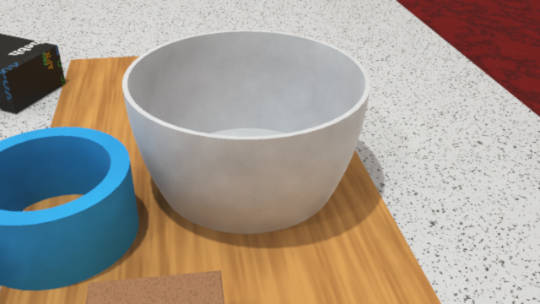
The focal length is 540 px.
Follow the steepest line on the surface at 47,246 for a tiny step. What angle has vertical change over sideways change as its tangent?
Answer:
90°
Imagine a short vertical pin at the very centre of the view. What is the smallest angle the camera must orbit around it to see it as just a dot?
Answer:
56°
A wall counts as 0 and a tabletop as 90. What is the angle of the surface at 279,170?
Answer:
6°
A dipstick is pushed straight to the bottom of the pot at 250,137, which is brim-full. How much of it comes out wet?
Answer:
8 cm
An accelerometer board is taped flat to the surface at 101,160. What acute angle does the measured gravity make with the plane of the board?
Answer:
0°
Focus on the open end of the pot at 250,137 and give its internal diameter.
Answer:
15 cm
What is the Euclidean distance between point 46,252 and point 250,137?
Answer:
13 cm
